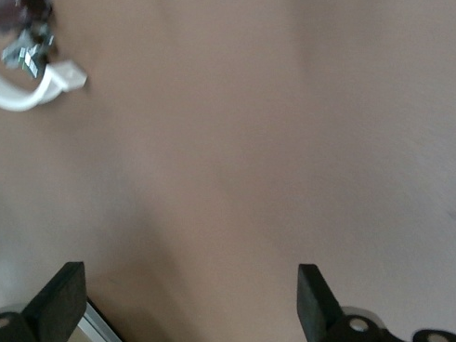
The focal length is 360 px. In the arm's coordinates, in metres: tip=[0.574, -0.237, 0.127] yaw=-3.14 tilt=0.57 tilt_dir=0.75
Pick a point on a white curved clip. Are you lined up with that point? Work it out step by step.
White curved clip: pixel (63, 77)
Where the gripper would land: (275, 155)
Gap right in the image: about -0.181 m
Gap up in the image: about 0.048 m
Image right, in the arm's axes = (cos(yaw), sin(yaw)) = (cos(-3.14), sin(-3.14)) = (-1.000, -0.002)
Image up, in the arm's axes = (-sin(yaw), cos(yaw)) = (0.002, -1.000)
Move = gap right * image right + gap up * image up = -0.181 * (-1.000, -0.002) + 0.048 * (0.002, -1.000) = (0.181, -0.048) m
Target = tip + move = (0.574, -0.237) + (0.181, -0.048) = (0.755, -0.285) m
Distance to move = sqrt(0.181^2 + (-0.048)^2) = 0.187 m
Lined up (within 0.02 m)? 0.187 >= 0.02, so no
